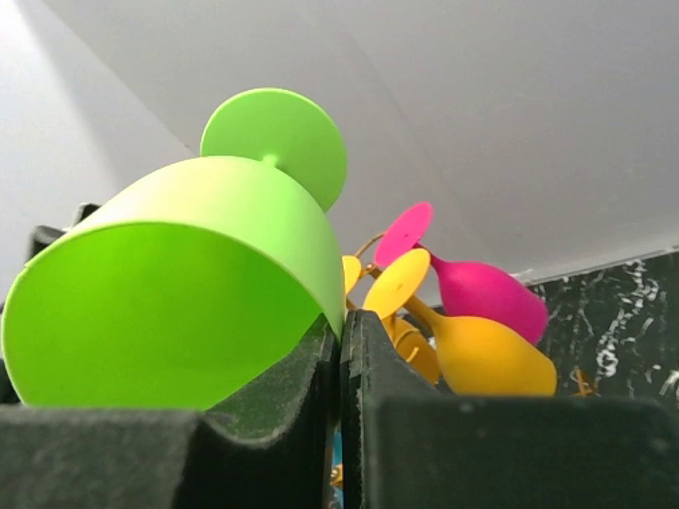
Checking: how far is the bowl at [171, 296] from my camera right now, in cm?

16.4 cm.

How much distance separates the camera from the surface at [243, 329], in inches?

6.7 in.

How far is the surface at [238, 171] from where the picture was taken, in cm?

14.7 cm.

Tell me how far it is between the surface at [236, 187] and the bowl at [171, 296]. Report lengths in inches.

1.9 in.

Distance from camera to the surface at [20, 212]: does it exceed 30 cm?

Yes.

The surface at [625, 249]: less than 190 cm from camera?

Yes.

